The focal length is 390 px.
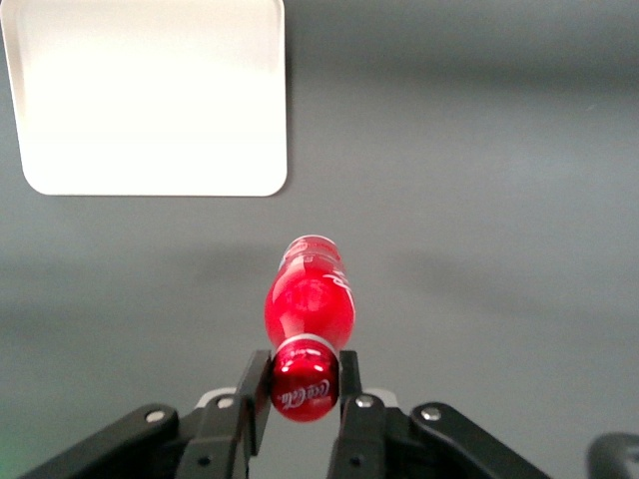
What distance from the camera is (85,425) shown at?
23.47 inches

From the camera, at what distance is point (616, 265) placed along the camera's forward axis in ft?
1.656

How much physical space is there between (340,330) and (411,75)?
40.6 cm

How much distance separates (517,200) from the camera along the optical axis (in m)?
0.497

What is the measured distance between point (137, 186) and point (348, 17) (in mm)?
353

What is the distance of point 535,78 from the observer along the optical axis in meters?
0.470

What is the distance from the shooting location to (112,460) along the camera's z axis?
89mm

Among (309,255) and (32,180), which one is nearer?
(309,255)

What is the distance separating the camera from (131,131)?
0.509m

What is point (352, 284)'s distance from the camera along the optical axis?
531 mm

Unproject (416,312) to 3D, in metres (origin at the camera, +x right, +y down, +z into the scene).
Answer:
(0.129, 0.101, 0.534)

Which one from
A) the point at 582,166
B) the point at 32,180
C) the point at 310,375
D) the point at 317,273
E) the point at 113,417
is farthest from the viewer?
the point at 113,417

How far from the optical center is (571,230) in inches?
19.68

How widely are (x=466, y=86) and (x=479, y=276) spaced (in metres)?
0.248

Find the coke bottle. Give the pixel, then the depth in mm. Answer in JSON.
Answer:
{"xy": [309, 305], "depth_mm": 168}

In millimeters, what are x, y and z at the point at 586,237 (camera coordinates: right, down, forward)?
(344, -4, 500)

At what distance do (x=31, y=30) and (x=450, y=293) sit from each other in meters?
0.649

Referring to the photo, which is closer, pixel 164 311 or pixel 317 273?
pixel 317 273
